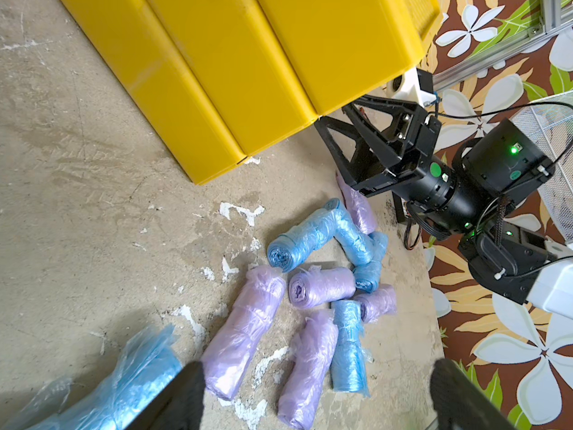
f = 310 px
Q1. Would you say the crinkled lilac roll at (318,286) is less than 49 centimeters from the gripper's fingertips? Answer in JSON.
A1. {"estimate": true}

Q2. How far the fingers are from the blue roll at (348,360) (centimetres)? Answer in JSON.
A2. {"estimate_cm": 30.1}

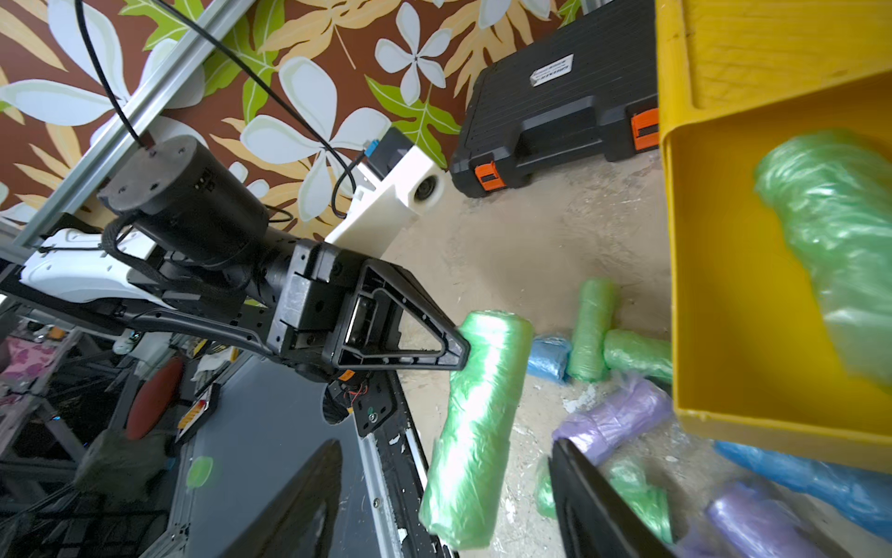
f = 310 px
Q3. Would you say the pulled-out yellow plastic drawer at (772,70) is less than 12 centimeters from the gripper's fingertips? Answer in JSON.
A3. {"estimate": false}

